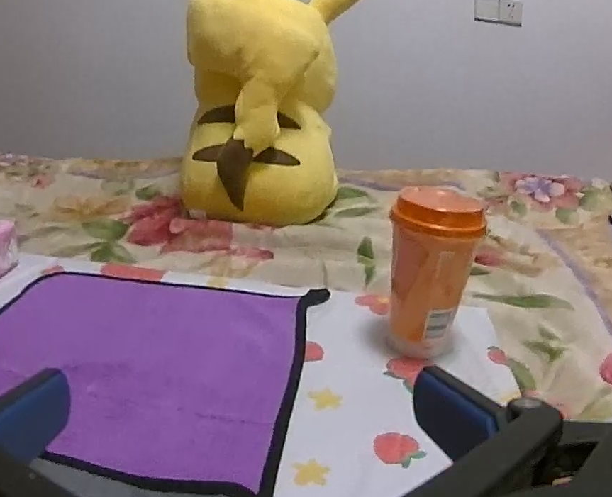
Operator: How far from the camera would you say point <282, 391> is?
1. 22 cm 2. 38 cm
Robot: 2
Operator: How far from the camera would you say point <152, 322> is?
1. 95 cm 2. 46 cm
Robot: 2
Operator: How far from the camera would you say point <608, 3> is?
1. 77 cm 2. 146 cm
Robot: 2
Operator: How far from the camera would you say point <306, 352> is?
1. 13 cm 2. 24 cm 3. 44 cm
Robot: 3
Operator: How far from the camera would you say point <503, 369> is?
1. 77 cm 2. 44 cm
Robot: 2
